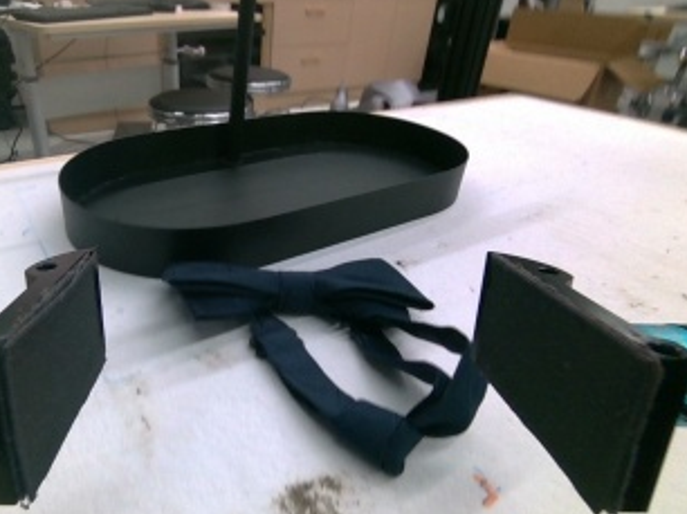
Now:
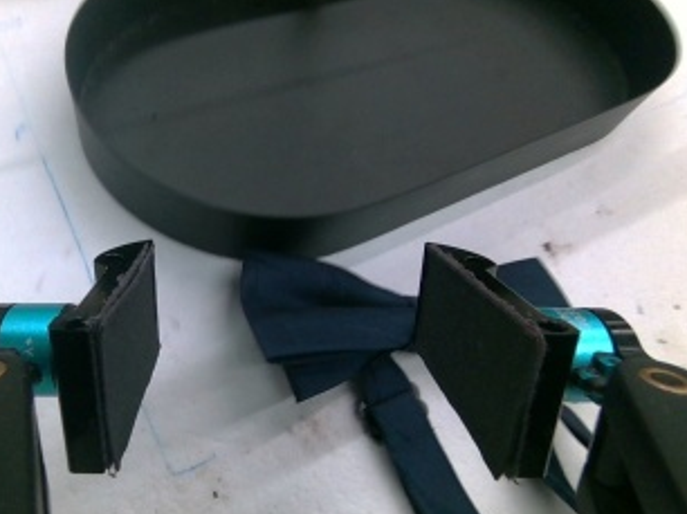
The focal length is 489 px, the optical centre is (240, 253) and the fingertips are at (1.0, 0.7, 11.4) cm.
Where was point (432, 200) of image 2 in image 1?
[309, 242]
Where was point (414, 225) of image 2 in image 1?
[298, 257]
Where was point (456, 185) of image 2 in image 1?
[327, 231]
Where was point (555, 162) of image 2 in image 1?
[405, 224]
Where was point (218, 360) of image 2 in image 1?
[150, 325]
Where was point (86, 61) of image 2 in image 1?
[76, 191]
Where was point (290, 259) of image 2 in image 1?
[202, 262]
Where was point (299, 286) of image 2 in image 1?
[205, 269]
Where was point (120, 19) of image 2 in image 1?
[98, 173]
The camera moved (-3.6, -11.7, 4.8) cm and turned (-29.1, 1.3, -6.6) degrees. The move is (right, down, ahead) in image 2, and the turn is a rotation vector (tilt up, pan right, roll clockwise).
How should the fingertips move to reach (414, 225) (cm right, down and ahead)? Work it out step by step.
Same point in image 1: (298, 257)
Lens distortion: small
With the camera's turn undone = (298, 257) rotated by (29.1, -1.3, 6.6) degrees = (309, -5)
Parallax in y = -5 − 225 = -230 px
Pixels from centre = -5 − 253 = -258 px
Depth = (focal length × move down − pixels from centre × move ahead) ÷ parallax = (489 × (-11.7) − (-258) × 4.8) ÷ (-230) = (-5721.3 − (-1238.4)) ÷ (-230) = -4482.9 ÷ (-230) = 19.5 cm
Right of the camera = (x − centre x) × depth ÷ focal length = (414 − 240) × 19.5 ÷ 489 = 6.9 cm
Down from the camera = (y − centre y) × depth ÷ focal length = (225 − 253) × 19.5 ÷ 489 = -1.1 cm
From the fingertips = (right, down, depth) − fingertips = (6.9, -1.1, 19.5) − (1.0, 0.7, 11.4) = (5.9, -1.8, 8.1) cm
Between the fingers? no
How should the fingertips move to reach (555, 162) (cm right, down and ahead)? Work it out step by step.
Same point in image 1: (405, 224)
Lens distortion: small
With the camera's turn undone = (405, 224) rotated by (29.1, -1.3, 6.6) degrees = (438, -32)
Parallax in y = -32 − 162 = -194 px
Pixels from centre = -32 − 253 = -285 px
Depth = (focal length × move down − pixels from centre × move ahead) ÷ parallax = (489 × (-11.7) − (-285) × 4.8) ÷ (-194) = (-5721.3 − (-1368)) ÷ (-194) = -4353.3 ÷ (-194) = 22.4 cm
Right of the camera ≈ 14.6 cm
Down from the camera ≈ -4.2 cm
From the fingertips = (right, down, depth) − fingertips = (14.6, -4.2, 22.4) − (1.0, 0.7, 11.4) = (13.6, -4.9, 11.0) cm
Between the fingers? no
